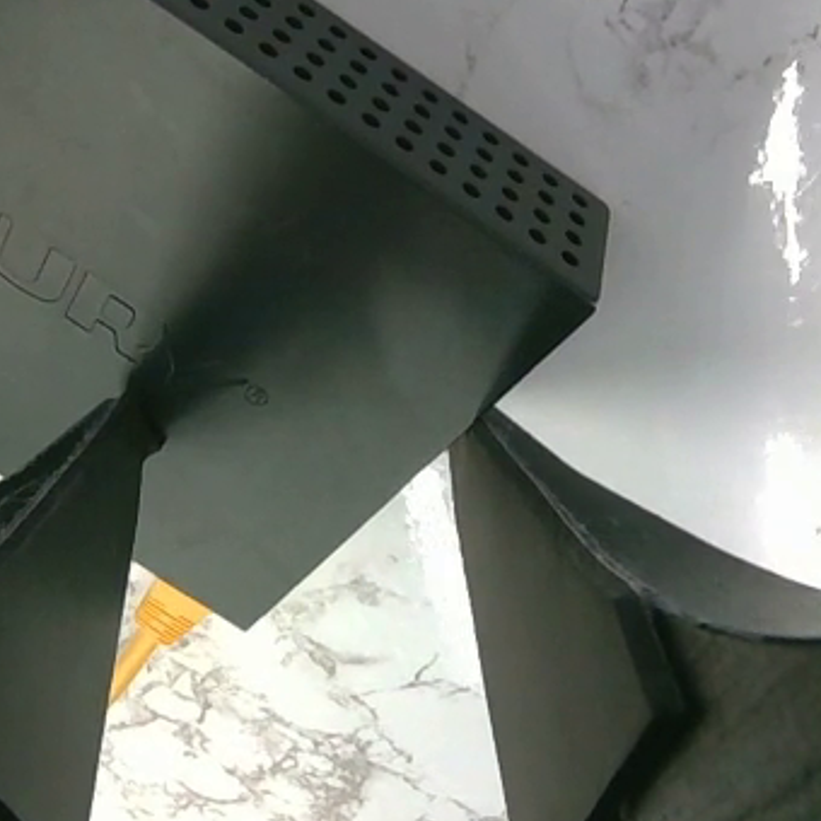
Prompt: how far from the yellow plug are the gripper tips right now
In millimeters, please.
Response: around 73 mm

